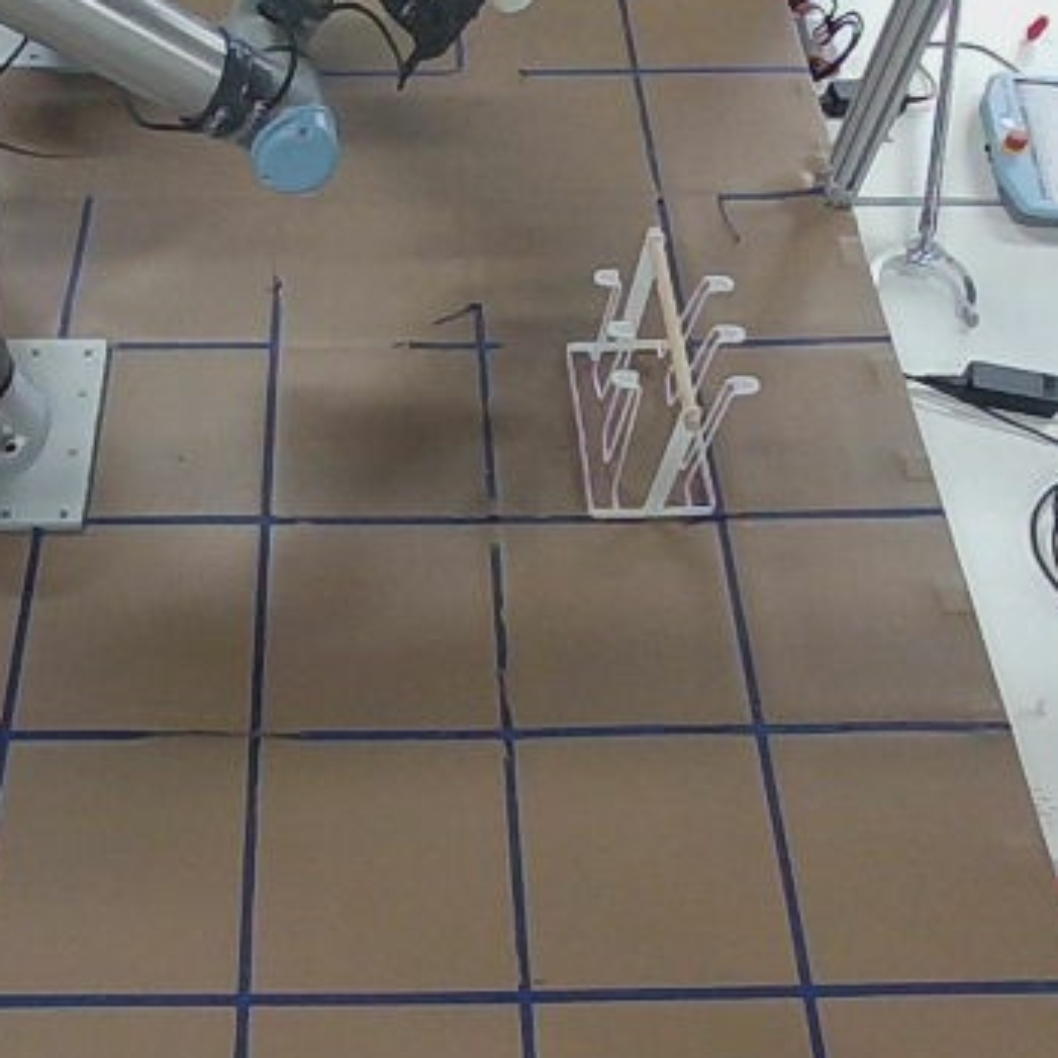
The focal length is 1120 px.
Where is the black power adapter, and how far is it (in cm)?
(1020, 389), 133.5 cm
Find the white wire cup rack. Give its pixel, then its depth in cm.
(641, 459), 120.2 cm
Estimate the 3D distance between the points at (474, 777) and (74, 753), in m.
0.377
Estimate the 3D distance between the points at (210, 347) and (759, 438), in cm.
62.6
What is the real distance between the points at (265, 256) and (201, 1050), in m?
0.899
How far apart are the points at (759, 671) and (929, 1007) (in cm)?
32.1
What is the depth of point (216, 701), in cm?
108.1
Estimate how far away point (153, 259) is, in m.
1.364
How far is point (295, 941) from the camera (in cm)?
96.9
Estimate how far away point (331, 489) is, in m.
1.198
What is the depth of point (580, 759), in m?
1.047
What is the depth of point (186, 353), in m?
1.296
